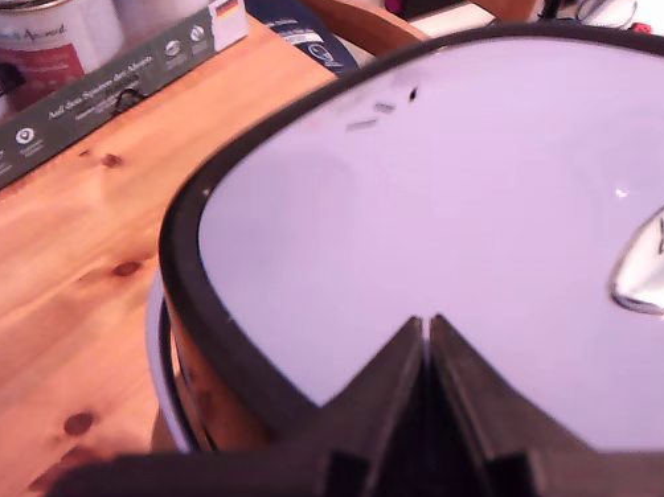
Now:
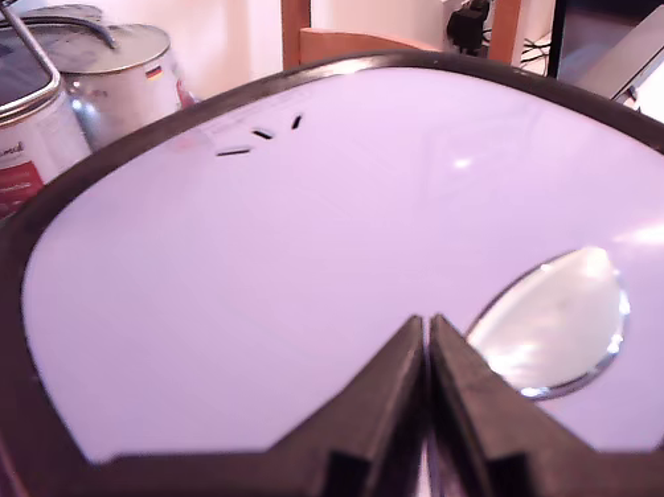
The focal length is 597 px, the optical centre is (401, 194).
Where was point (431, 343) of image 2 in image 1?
on the gripper
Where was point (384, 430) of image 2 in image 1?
on the gripper
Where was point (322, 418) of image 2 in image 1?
on the gripper
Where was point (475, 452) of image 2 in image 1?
on the gripper
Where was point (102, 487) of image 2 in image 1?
on the gripper
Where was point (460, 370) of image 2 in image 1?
on the gripper
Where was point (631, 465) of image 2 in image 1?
on the gripper
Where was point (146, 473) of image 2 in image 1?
on the gripper
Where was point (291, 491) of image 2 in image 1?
on the gripper
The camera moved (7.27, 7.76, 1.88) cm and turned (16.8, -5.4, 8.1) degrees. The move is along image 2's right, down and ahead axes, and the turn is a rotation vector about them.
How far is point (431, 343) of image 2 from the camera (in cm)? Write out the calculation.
In image 1: it moves with the camera, so can't triangulate
Depth by eye ≈ 11.7 cm
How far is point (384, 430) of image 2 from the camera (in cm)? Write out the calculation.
In image 1: it moves with the camera, so can't triangulate
Depth by eye ≈ 8.5 cm
